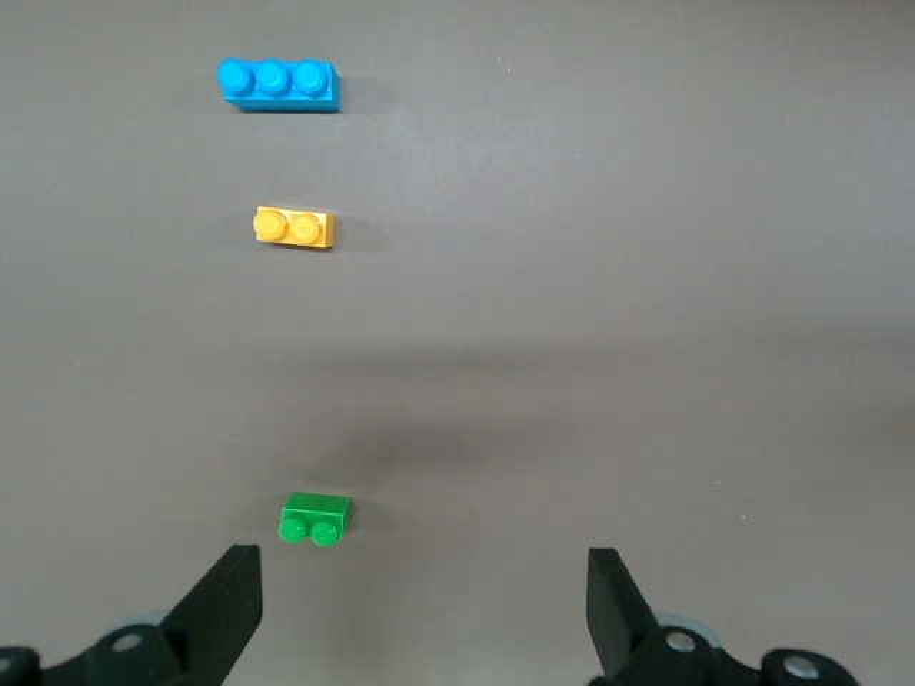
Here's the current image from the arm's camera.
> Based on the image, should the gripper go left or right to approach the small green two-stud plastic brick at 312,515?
left
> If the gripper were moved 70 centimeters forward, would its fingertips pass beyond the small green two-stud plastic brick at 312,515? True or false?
True.
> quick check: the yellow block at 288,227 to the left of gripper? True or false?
True.
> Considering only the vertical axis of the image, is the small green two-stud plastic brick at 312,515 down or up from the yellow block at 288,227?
down
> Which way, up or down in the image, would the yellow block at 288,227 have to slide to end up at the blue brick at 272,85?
up
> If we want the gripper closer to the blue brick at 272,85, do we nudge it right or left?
left
